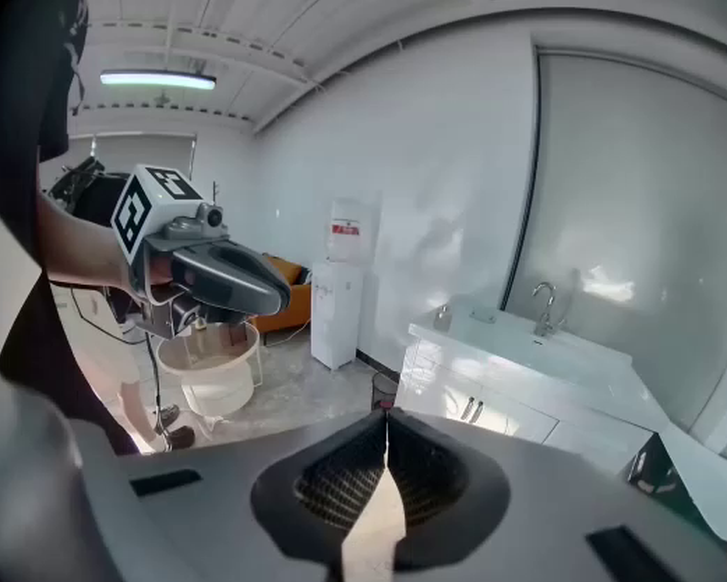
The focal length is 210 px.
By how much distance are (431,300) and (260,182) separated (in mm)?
3274

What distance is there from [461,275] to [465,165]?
61.0 centimetres

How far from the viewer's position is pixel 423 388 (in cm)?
79.9

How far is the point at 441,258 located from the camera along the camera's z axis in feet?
3.763

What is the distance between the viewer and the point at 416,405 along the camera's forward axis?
0.838 metres

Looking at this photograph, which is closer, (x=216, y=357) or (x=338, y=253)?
(x=216, y=357)

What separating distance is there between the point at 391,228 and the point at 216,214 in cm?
126.0

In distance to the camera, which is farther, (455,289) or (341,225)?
(341,225)

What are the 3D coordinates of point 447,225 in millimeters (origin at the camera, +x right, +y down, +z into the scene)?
(461, -373, 1096)

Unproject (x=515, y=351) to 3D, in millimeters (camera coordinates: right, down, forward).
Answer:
(649, 256, 743)

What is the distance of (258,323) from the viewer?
1.750 meters

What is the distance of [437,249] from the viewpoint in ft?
3.792

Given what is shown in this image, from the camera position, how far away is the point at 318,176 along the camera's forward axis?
6.270ft

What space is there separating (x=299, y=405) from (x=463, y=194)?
1.591 metres

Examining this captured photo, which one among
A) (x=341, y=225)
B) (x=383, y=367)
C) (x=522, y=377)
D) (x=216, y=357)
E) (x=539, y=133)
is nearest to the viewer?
(x=522, y=377)

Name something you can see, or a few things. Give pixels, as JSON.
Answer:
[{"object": "faucet", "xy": [544, 306]}]

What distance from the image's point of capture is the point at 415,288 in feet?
4.271

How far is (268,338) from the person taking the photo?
194.9 cm
